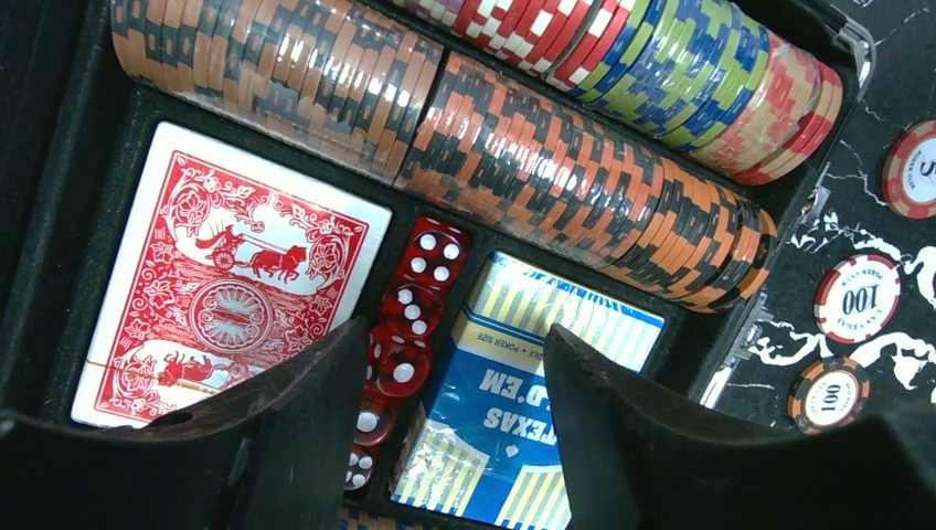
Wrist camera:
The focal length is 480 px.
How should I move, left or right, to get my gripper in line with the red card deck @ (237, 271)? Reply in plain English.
The red card deck @ (237, 271) lies to the gripper's left.
